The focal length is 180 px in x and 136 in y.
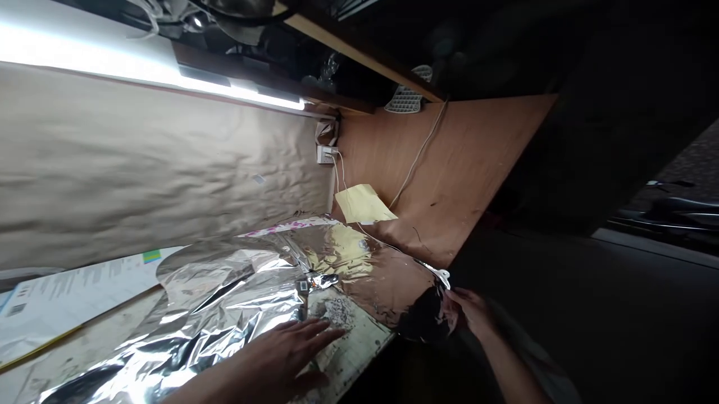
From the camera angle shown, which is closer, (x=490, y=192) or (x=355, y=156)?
(x=490, y=192)

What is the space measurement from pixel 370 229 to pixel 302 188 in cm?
36.0

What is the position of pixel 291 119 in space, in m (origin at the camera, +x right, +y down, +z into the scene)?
(-0.194, -0.354, 0.568)

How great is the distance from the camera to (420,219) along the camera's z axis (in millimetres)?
564

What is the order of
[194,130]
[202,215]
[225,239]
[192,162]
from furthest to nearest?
[225,239]
[202,215]
[192,162]
[194,130]

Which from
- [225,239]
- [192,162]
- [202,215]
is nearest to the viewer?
[192,162]

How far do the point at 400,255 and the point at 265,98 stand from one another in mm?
666

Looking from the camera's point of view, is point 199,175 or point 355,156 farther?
point 355,156

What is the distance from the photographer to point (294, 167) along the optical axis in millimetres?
654

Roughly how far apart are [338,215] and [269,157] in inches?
17.43

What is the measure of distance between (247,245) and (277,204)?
217mm

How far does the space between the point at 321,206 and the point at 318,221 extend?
10.3cm

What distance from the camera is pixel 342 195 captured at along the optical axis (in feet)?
2.40

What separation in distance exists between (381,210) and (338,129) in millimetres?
452

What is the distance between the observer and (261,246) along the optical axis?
59.2cm

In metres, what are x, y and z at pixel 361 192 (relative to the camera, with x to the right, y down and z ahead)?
(0.032, -0.042, 0.594)

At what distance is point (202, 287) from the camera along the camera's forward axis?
0.40 m

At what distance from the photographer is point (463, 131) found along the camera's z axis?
16.26 inches

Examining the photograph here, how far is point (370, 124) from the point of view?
1.935 ft

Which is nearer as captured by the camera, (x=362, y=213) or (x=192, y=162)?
(x=192, y=162)

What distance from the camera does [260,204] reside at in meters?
0.64

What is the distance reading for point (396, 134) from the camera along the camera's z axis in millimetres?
537

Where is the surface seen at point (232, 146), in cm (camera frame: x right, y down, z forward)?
(-33.3, -20.6, 49.3)
